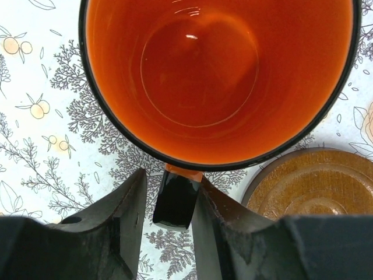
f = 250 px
Question: Check whether the brown coaster at pixel <327, 186> sits less than 8 cm away from the jaw tips.
(A) No (B) Yes
Answer: A

Question: Check whether the orange mug at pixel <219, 76> sits less than 2.8 cm away from the jaw tips.
(A) No (B) Yes
Answer: A

